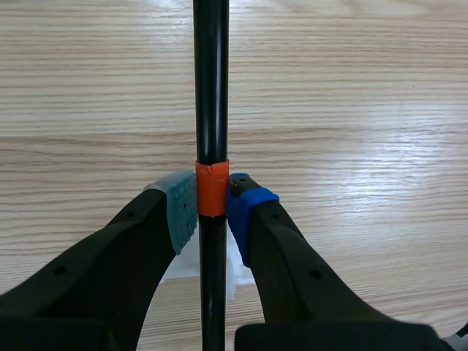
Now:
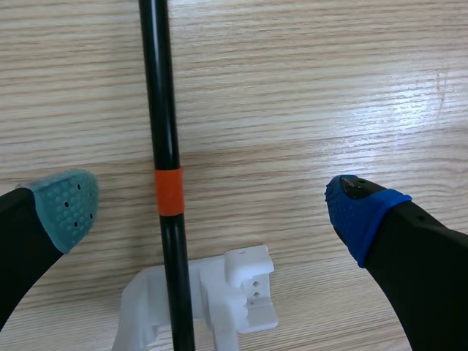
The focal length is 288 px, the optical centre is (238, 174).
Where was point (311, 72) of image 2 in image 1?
[298, 75]
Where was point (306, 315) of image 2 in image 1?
hidden
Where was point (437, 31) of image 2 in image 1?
[394, 51]
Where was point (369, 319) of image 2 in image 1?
hidden
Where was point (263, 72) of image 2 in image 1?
[262, 73]
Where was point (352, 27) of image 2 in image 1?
[329, 45]
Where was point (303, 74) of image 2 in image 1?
[292, 76]
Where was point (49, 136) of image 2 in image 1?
[99, 109]
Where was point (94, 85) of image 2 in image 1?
[137, 74]
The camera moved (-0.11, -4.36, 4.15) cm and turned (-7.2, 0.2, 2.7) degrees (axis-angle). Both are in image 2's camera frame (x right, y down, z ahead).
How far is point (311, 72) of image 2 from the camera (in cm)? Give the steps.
Match in image 1: (298, 75)
Lens distortion: small
Without the rotation = (298, 75) rotated by (7.2, -0.2, -2.7) degrees = (294, 30)
Shift in y = 30 − 72 = -42 px
Pixels from centre = 30 − 174 = -144 px
Depth = (focal length × move down − pixels from centre × move ahead) ÷ shift = (288 × (-4.36) − (-144) × 4.15) ÷ (-42) = (-1255.68 − (-597.6)) ÷ (-42) = -658.08 ÷ (-42) = 15.7 cm
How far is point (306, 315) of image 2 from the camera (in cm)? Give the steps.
Match in image 1: hidden, so can't triangulate
Depth ≈ 21.2 cm
